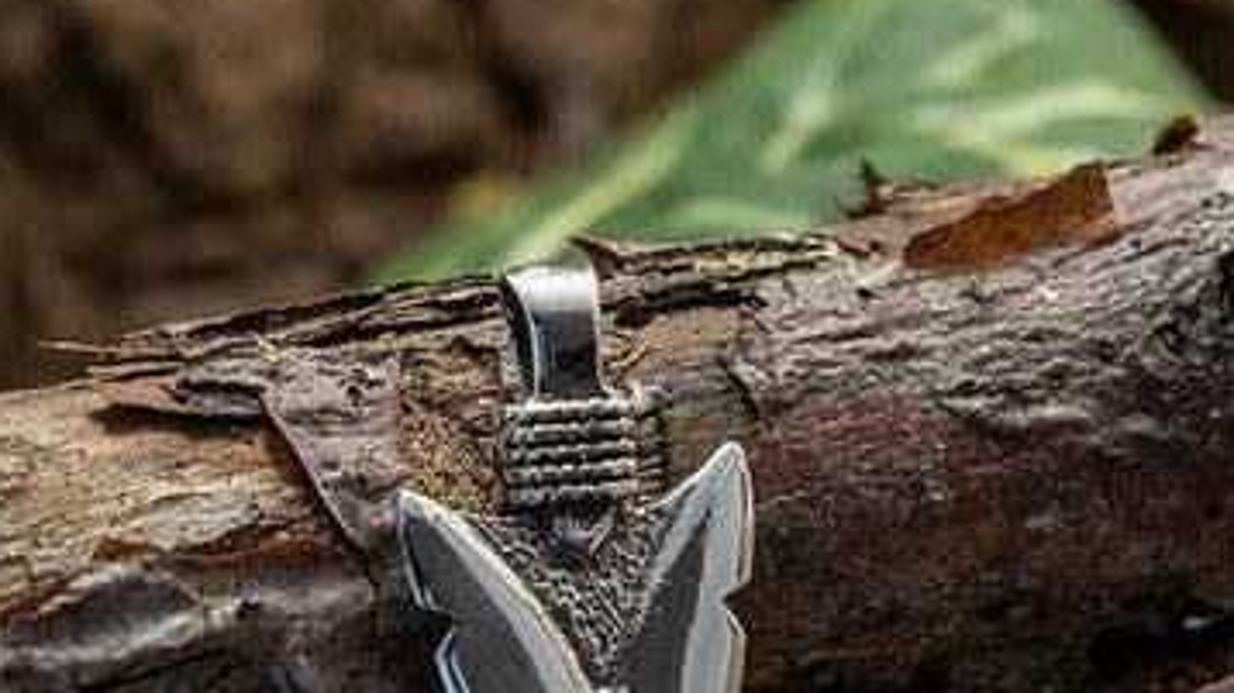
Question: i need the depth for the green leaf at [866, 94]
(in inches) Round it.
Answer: 11in

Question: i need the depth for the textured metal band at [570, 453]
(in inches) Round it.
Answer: 8in

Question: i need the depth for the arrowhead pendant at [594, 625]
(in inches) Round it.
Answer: 8in

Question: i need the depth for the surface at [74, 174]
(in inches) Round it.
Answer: 13in

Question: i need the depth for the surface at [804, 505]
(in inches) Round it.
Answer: 8in

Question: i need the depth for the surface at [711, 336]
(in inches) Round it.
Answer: 8in

